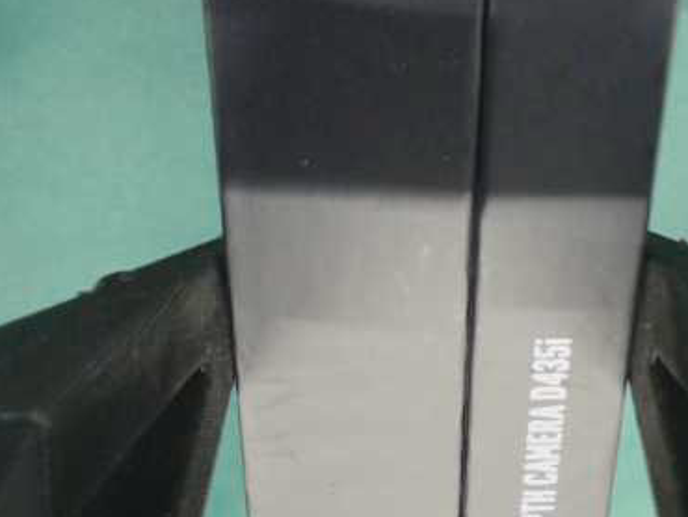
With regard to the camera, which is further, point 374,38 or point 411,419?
point 411,419

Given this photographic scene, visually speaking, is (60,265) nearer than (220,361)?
No

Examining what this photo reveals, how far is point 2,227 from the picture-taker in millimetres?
311

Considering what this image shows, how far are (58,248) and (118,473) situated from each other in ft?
0.630

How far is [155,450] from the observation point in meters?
0.134

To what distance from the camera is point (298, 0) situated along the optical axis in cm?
12.5

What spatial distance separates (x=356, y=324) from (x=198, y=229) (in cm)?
15.8

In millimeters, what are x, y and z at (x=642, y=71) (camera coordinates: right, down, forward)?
(32, -20, 127)

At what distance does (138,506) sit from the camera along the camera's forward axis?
0.129m

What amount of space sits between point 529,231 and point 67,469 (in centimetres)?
6.0

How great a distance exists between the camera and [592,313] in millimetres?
146

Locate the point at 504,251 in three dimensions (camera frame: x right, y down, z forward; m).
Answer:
(0.019, -0.001, 0.142)

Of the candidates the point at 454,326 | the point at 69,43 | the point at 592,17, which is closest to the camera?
the point at 592,17

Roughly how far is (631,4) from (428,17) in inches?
0.83

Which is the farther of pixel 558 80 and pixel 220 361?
pixel 220 361

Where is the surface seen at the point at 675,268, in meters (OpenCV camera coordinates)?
(0.037, 0.001, 0.133)

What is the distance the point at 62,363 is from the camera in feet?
0.364

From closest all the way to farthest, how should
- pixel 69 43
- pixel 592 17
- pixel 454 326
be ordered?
pixel 592 17 → pixel 454 326 → pixel 69 43

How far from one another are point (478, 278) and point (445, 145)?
18 mm

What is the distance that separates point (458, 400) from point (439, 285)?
0.018 m

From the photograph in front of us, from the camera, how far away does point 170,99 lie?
0.938 ft

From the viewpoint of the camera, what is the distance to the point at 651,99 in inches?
5.07

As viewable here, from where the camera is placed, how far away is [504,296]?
0.145 m
